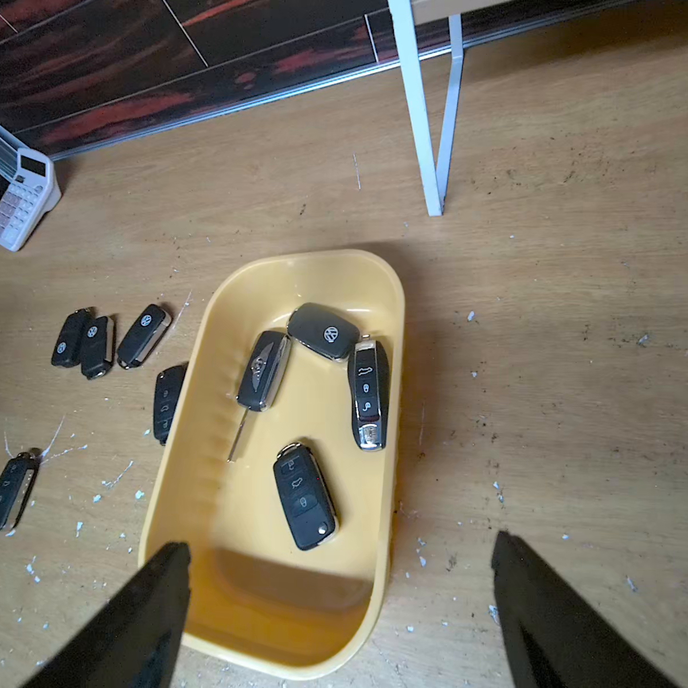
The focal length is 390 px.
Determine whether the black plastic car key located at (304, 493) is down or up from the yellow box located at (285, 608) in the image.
Up
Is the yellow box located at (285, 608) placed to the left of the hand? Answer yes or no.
Yes
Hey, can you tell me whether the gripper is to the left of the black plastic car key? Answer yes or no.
No
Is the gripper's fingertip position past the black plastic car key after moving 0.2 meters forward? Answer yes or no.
Yes
